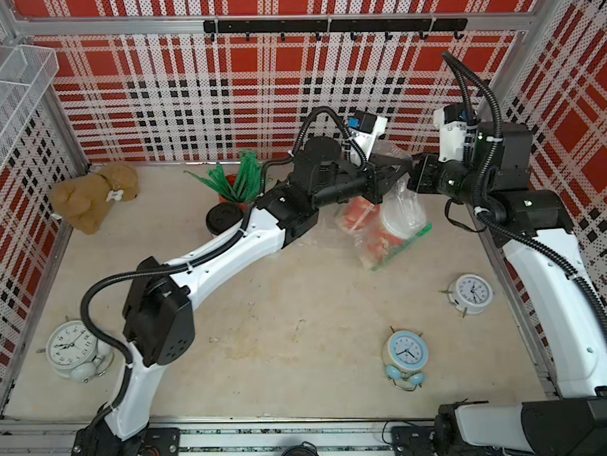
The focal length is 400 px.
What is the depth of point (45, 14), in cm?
90.4
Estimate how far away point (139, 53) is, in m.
0.984
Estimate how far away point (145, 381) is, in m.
0.566
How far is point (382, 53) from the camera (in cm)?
99.4
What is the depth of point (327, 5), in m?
0.895
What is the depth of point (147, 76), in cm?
104.4
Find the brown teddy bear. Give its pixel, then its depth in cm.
(84, 200), 98.5 cm
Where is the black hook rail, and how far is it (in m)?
(422, 25), 0.893 m
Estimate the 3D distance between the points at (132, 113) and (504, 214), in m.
0.962
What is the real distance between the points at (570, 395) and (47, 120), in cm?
120.4
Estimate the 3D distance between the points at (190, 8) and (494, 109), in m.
0.684
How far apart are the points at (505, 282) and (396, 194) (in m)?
0.547
